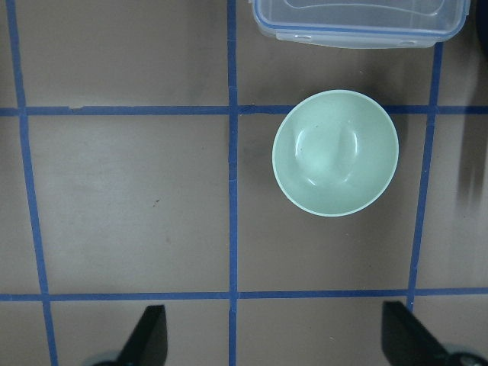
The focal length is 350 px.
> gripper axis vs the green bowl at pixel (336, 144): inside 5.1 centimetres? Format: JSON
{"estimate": false}
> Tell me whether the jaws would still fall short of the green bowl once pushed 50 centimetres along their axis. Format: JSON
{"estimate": false}
